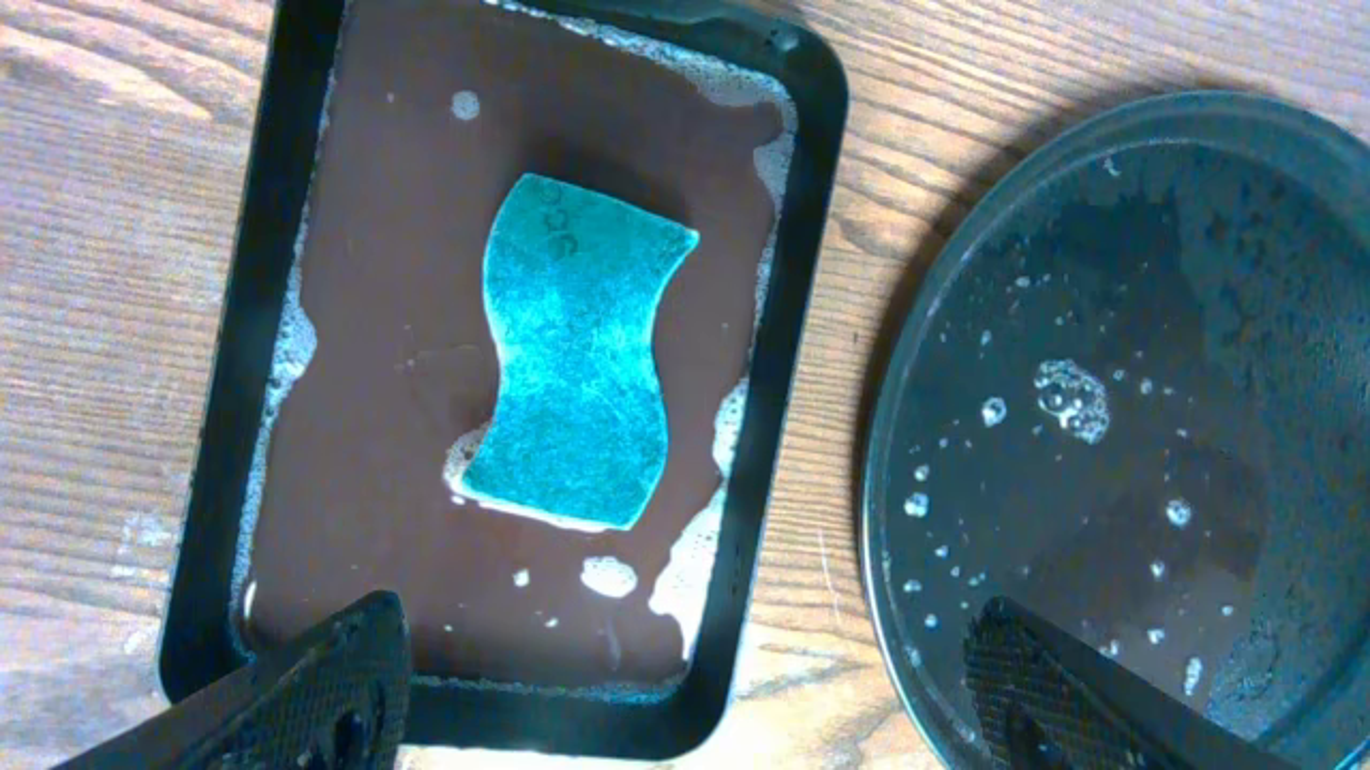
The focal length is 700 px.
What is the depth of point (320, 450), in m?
0.253
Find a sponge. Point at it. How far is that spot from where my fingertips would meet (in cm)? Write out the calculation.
Where the fingertips would meet: at (682, 631), depth ≈ 9.5 cm
Sponge: at (572, 351), depth ≈ 24.8 cm
Forward = object depth - fingertip depth = 24.8 - 9.5 = 15.3 cm
Right of the fingertips ≈ -4.0 cm
Down from the fingertips ≈ -4.6 cm
Straight-line distance = √(forward² + right² + down²) = √(15.3² + (-4.0)² + (-4.6)²) = 16.5 cm
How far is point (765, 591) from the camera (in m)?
0.300
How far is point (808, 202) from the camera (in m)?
0.276
